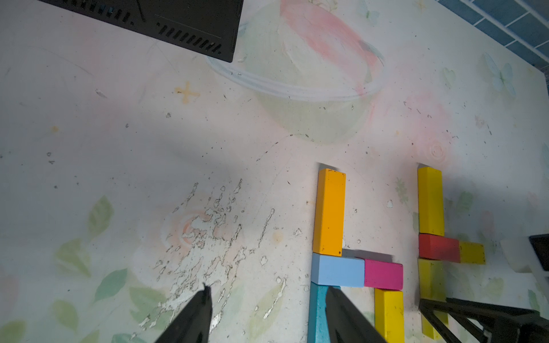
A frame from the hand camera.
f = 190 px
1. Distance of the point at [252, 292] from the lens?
About 19.1 centimeters.
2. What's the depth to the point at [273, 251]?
Close to 20.3 centimeters.
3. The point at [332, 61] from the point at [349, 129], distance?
Estimated: 9.3 centimeters.
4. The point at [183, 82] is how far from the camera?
19.8 centimeters, roughly.
